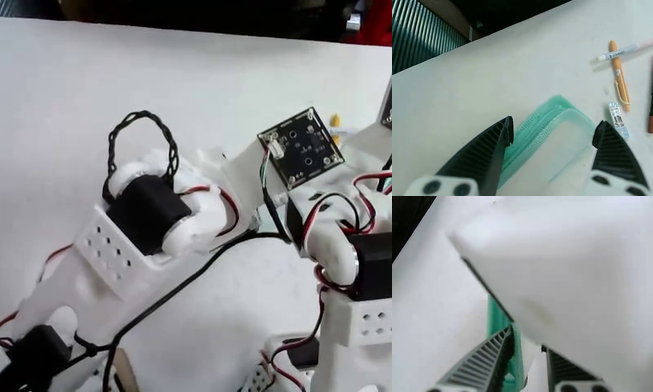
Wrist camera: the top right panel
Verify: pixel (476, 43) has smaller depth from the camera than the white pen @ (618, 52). no
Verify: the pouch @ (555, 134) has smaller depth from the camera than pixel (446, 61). yes
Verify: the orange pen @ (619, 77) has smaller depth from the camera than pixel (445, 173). no
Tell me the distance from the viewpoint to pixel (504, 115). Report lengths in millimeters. I'd estimate 393 mm.
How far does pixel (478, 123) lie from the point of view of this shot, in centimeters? I'd say 41.0 cm.
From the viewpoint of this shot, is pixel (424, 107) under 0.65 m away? yes
